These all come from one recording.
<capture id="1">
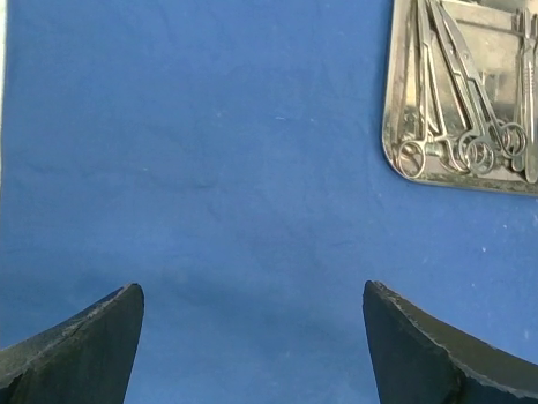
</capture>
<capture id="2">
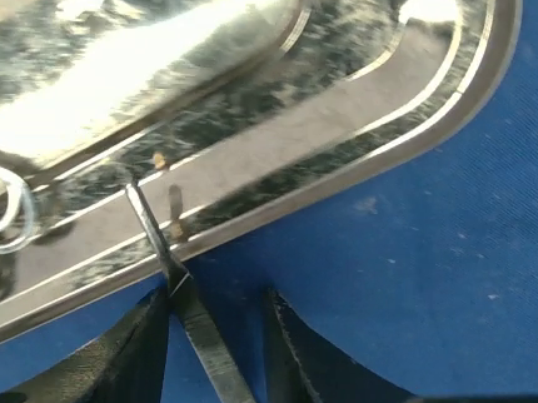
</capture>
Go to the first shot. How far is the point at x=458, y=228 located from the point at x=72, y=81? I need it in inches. About 11.5in
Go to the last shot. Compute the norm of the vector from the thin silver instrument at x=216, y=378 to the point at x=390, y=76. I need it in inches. About 4.1in
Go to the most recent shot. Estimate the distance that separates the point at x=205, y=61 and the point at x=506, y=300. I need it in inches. About 4.3in
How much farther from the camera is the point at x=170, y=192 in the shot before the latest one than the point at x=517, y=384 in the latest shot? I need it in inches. 5.6in
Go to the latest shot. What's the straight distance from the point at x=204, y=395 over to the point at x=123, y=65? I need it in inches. About 4.2in
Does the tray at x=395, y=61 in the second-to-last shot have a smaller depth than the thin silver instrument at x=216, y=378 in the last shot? No
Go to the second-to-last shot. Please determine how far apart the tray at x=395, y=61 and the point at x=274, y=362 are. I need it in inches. About 9.2in
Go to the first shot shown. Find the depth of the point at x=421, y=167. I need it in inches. About 13.2in
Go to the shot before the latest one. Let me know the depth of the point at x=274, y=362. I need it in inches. About 12.4in
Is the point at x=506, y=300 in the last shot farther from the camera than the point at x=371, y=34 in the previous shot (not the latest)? No
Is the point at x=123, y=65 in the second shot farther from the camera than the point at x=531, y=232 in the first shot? No
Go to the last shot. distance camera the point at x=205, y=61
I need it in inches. About 5.0in
